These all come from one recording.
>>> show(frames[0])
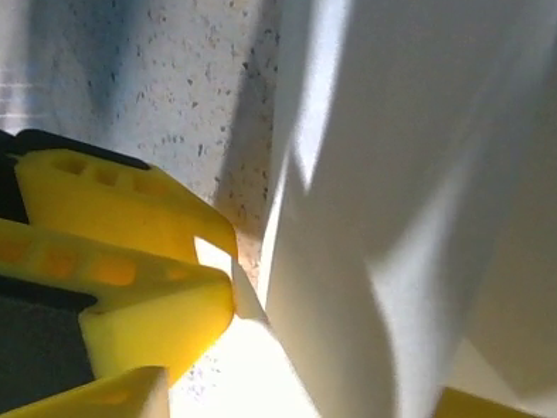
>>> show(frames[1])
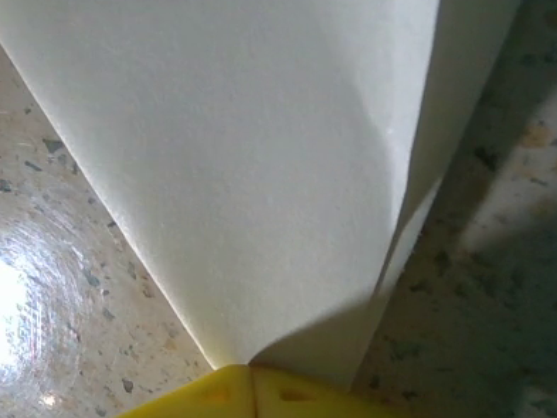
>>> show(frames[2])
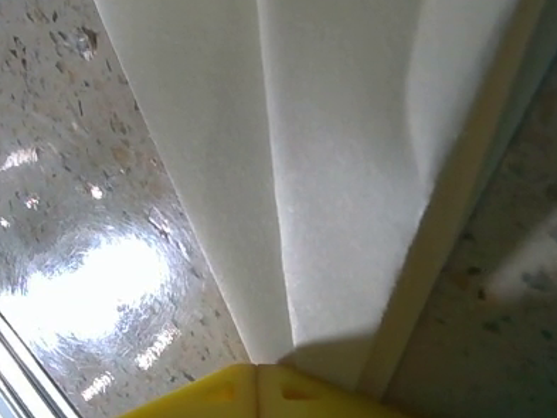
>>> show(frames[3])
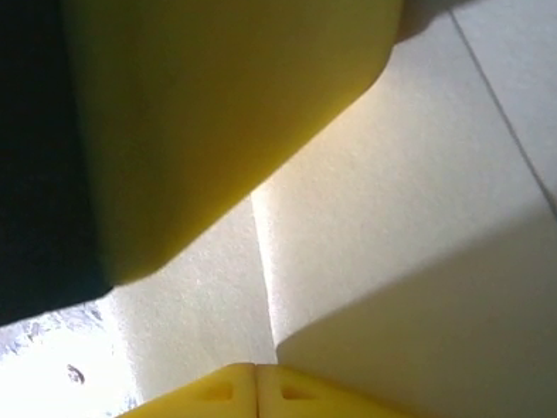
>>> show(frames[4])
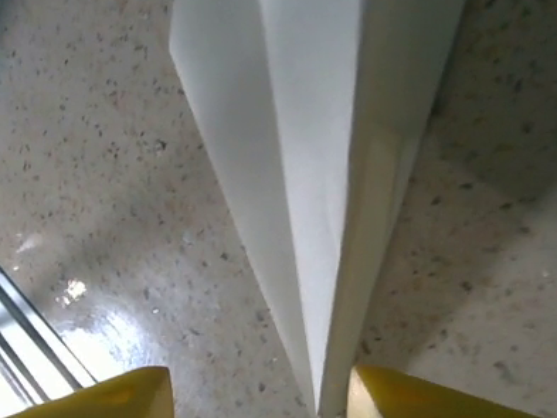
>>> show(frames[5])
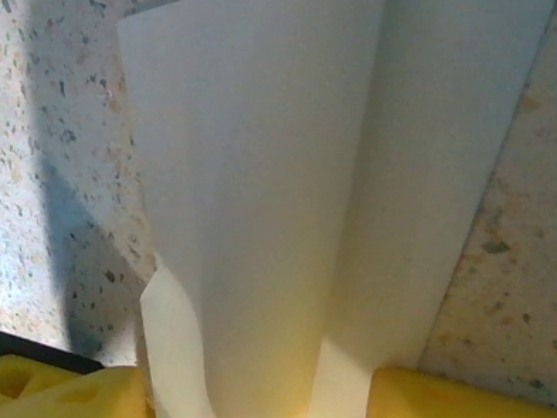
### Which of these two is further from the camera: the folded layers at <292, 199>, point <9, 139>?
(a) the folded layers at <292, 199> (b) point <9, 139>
(b)

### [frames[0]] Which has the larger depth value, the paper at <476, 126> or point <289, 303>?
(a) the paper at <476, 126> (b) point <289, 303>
(b)

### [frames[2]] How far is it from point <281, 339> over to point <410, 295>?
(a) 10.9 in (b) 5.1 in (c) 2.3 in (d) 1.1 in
(d)

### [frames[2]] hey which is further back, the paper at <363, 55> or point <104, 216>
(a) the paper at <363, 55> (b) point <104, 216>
(b)

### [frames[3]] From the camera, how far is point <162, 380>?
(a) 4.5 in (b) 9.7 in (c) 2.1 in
(a)

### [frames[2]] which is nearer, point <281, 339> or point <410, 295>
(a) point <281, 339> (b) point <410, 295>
(b)

